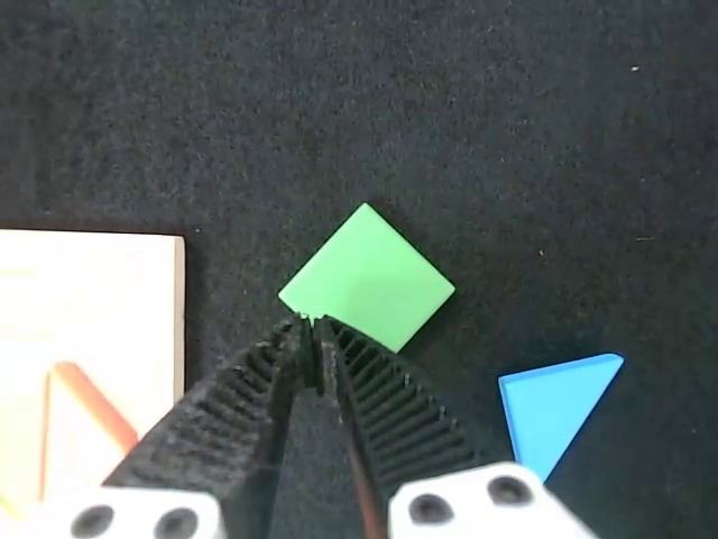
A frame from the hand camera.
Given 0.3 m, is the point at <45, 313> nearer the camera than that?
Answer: Yes.
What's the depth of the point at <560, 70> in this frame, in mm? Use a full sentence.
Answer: The camera is separated from the point at <560, 70> by 147 mm.
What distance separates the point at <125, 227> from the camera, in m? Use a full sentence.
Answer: Looking through the camera, the point at <125, 227> is about 0.148 m away.
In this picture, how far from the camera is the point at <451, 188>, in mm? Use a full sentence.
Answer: Along the camera's viewing axis, the point at <451, 188> is 148 mm out.
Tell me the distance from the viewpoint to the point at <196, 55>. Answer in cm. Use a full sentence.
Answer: Looking through the camera, the point at <196, 55> is about 14.7 cm away.
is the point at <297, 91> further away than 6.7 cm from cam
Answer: Yes.
